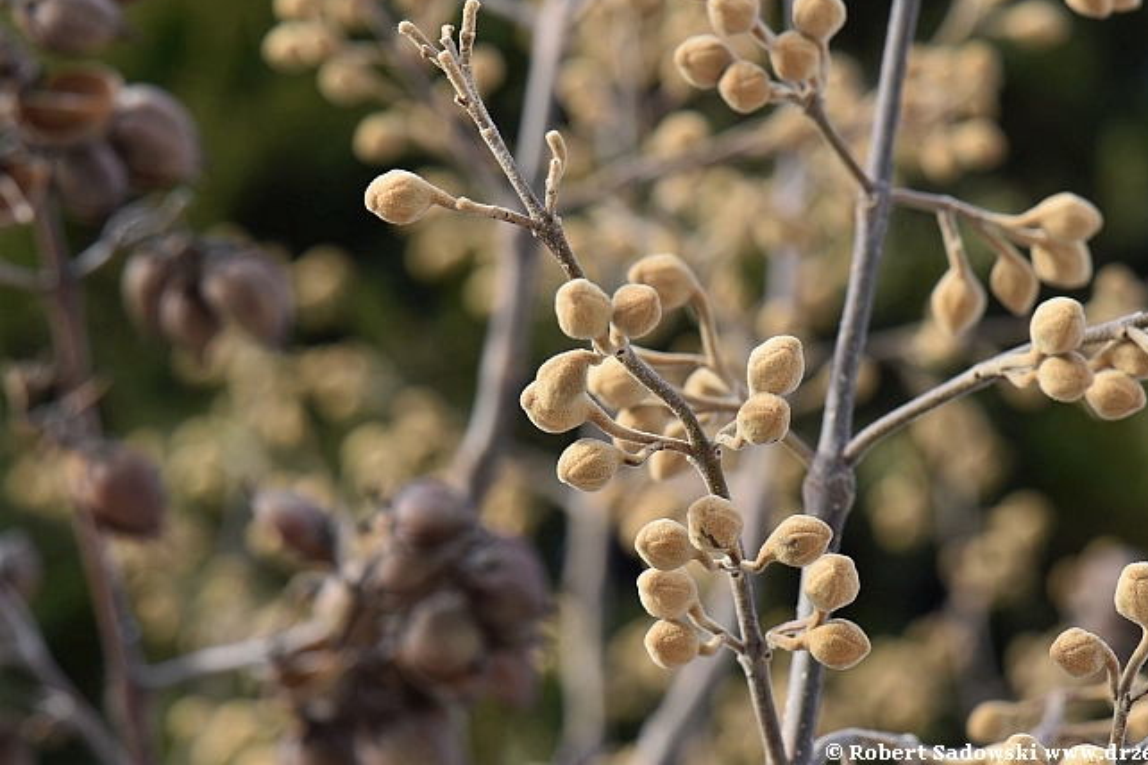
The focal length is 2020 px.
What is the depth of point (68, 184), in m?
0.528
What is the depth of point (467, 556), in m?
0.504
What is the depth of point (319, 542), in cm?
51.8
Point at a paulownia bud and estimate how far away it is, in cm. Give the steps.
Pixel: (403, 197)
Edge pixels: (363, 195), (455, 201)
Size in pixels = √((455 - 363)² + (201 - 195)²) = 92 px
Real size ≈ 1.6 cm
Depth = focal length · real size / size in pixels = 2020 · 1.6 / 92 = 35.1 cm
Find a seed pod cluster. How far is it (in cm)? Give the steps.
Pixel: (206, 292)
Edge pixels: (122, 281), (294, 304)
Size in pixels = √((294 - 122)² + (304 - 281)²) = 174 px
Real size ≈ 4.8 cm
Depth = focal length · real size / size in pixels = 2020 · 4.8 / 174 = 55.7 cm
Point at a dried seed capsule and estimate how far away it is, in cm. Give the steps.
Pixel: (122, 490)
Edge pixels: (93, 445), (154, 535)
Size in pixels = √((154 - 93)² + (535 - 445)²) = 109 px
Real size ≈ 2.9 cm
Depth = focal length · real size / size in pixels = 2020 · 2.9 / 109 = 53.7 cm
